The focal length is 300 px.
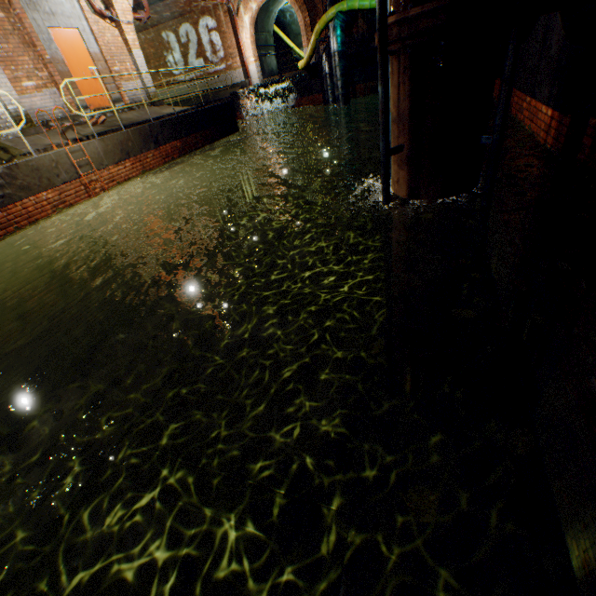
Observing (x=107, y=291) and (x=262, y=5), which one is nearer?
(x=107, y=291)

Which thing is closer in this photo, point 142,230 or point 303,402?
point 303,402

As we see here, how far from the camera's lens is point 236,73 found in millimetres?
18906

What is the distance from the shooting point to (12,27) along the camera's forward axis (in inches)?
315

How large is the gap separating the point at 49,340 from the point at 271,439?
19.3 ft

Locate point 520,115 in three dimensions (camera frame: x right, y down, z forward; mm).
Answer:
(4090, -3370, 5488)

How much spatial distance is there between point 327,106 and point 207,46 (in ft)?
30.9

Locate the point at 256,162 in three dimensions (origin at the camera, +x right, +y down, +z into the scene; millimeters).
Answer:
(-2749, -8987, 19766)

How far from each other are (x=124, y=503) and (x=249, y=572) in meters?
2.74

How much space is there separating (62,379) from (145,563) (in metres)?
4.76

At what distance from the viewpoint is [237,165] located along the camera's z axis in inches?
554

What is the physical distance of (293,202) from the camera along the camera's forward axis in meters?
16.1

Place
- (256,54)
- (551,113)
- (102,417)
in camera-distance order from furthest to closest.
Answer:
(256,54)
(102,417)
(551,113)

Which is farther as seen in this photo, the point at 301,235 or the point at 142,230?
the point at 301,235

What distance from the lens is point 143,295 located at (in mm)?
9453

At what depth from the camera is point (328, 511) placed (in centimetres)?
467

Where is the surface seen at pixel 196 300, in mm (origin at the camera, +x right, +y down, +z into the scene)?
(-3395, 78, 9922)

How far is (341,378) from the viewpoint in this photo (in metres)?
6.73

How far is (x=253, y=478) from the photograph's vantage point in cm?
529

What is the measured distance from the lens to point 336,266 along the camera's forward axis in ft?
35.1

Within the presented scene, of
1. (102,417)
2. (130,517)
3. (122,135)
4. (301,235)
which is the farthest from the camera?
(301,235)

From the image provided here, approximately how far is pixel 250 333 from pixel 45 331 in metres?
4.91

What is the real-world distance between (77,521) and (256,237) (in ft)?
34.6
